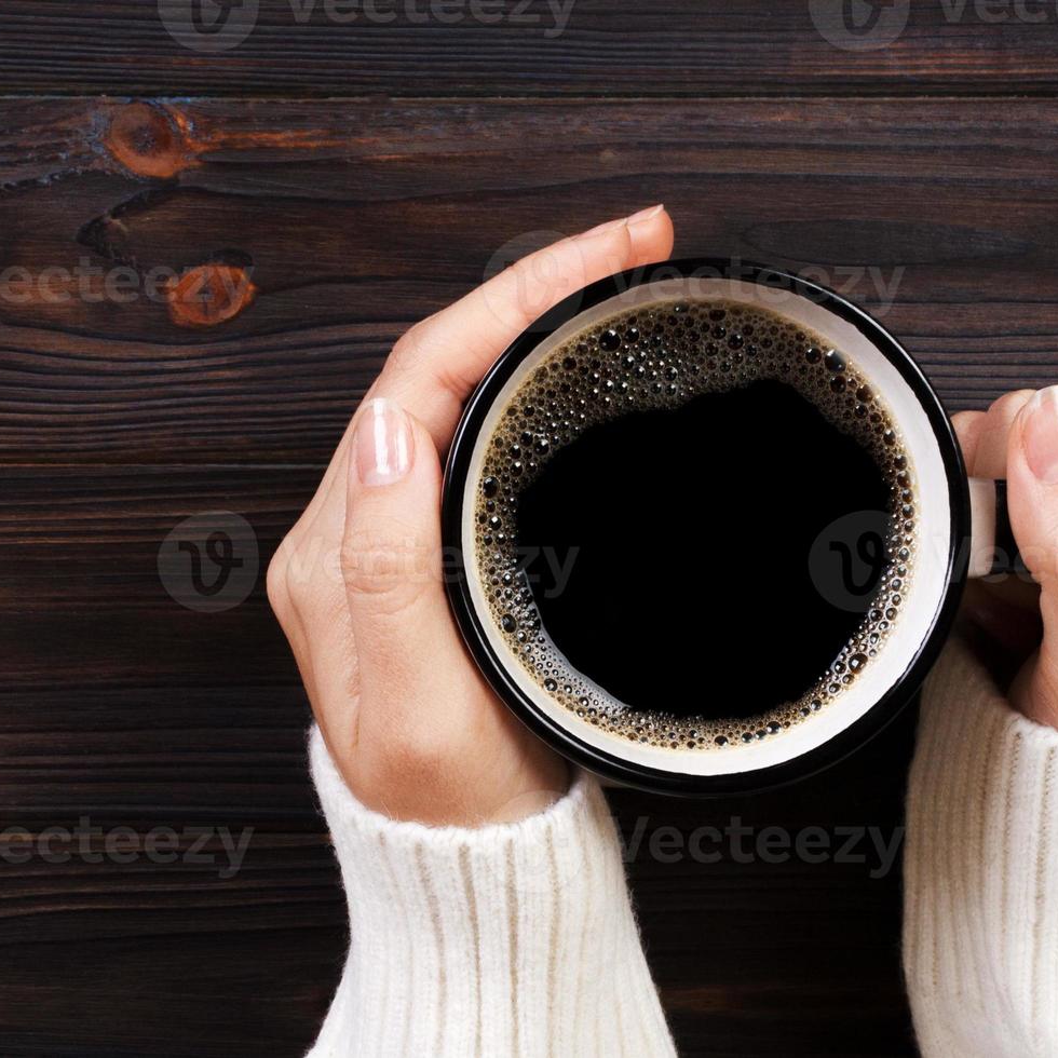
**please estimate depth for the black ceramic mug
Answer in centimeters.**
around 30.0 centimeters

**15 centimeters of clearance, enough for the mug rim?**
yes

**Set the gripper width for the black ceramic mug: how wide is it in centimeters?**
around 9.1 centimeters

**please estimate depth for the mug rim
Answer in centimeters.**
around 28.7 centimeters

